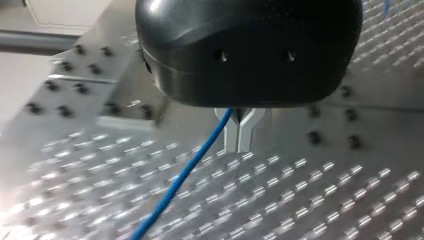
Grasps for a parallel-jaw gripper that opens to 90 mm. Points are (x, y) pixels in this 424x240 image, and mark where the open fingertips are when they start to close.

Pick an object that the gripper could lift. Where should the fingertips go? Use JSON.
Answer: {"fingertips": [[161, 186], [232, 131]]}

